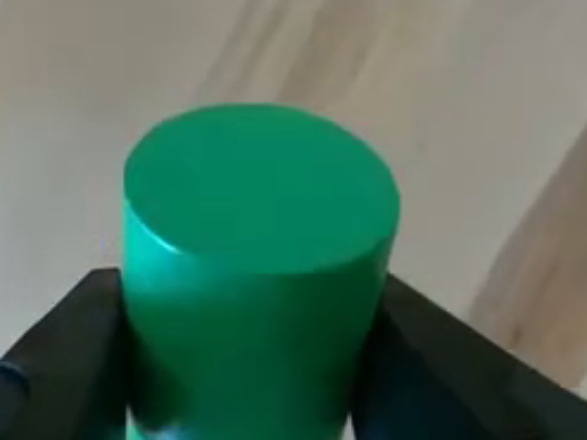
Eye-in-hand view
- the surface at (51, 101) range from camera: 16.7 cm
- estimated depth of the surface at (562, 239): 21.3 cm
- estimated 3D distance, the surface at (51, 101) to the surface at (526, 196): 12.0 cm
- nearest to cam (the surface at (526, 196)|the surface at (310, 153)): the surface at (310, 153)
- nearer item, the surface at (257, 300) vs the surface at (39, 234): the surface at (257, 300)
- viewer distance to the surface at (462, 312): 21.4 cm
